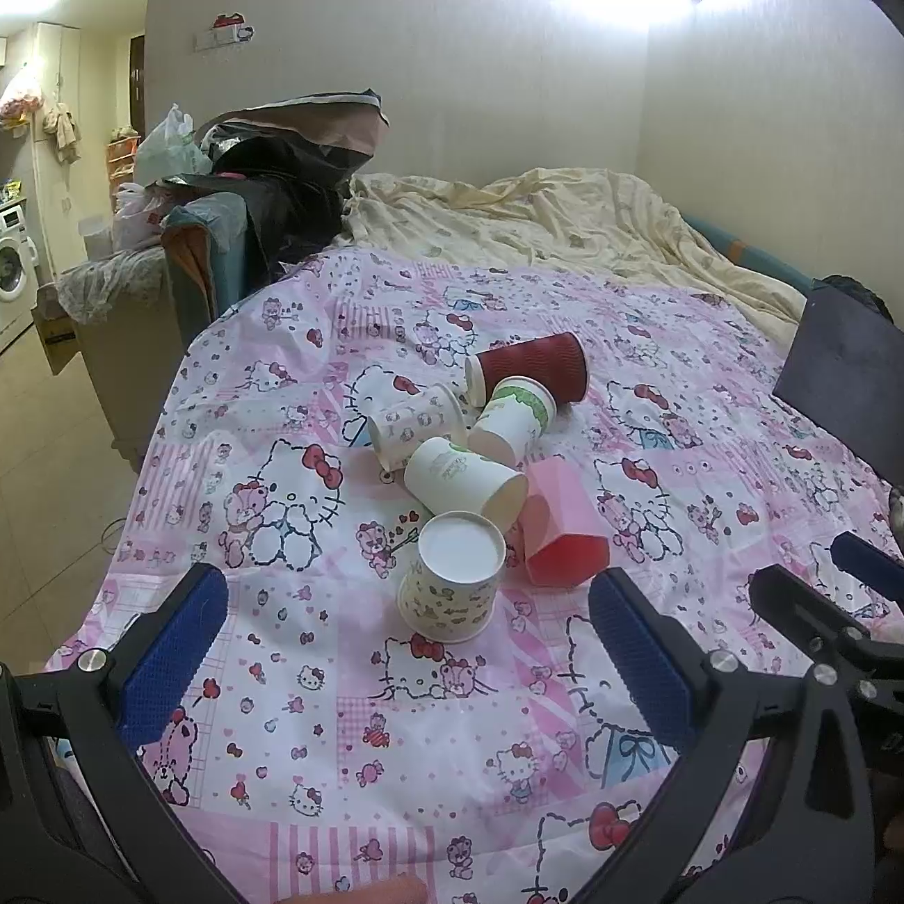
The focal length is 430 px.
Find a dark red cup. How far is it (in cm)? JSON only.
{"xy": [533, 366], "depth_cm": 44.2}
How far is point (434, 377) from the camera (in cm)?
52.4
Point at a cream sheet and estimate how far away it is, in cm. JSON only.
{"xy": [544, 216], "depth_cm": 125.2}
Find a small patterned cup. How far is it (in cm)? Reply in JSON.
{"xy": [415, 425], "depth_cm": 35.7}
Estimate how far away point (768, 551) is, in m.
0.32
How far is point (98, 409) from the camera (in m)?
1.25
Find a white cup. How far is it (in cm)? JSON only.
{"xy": [464, 480], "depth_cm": 30.5}
